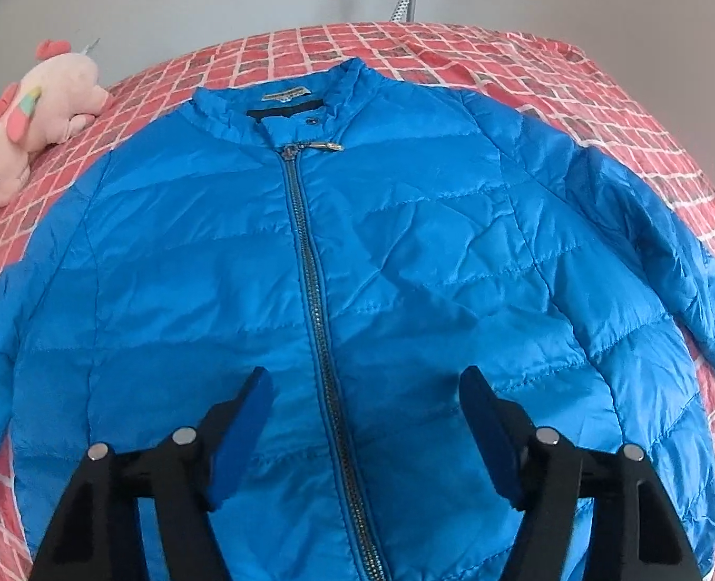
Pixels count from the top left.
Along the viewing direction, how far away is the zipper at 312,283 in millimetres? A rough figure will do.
approximately 157 mm
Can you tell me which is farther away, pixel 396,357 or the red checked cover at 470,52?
the red checked cover at 470,52
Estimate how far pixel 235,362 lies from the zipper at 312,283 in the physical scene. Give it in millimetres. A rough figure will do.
approximately 53 mm
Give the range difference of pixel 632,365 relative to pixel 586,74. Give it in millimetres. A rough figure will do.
approximately -285 mm
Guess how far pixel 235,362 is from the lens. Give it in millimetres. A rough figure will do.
approximately 132 mm
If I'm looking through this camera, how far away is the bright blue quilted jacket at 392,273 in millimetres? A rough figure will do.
approximately 161 mm
